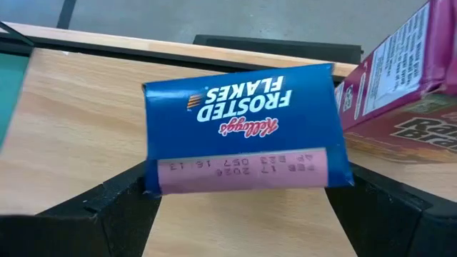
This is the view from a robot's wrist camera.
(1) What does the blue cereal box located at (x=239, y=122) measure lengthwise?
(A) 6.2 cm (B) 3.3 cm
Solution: A
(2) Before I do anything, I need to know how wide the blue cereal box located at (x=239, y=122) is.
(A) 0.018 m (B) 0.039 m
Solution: B
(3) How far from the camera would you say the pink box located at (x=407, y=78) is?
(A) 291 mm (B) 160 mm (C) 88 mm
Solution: C
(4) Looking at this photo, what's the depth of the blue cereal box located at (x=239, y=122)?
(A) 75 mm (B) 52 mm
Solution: A
